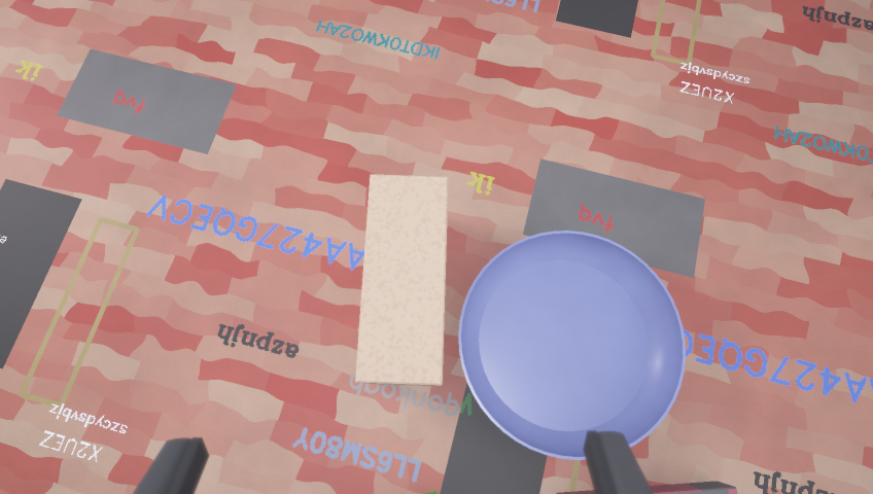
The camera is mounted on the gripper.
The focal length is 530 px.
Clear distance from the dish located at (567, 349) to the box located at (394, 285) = 0.9 centimeters
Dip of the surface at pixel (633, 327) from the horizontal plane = 0°
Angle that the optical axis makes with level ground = 75°
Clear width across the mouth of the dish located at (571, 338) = 13.3 centimeters
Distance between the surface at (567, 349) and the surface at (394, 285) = 13.1 centimeters
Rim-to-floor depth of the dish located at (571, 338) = 2.1 centimeters
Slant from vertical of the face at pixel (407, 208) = 90°
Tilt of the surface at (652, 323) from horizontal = 42°
